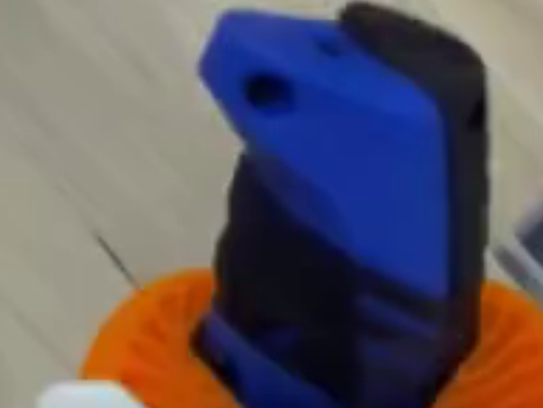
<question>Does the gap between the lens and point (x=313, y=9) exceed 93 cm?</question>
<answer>no</answer>
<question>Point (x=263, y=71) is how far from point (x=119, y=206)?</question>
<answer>27.7 cm</answer>
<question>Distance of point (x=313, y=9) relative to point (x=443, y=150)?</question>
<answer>31.8 cm</answer>
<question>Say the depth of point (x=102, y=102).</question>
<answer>43.7 cm</answer>
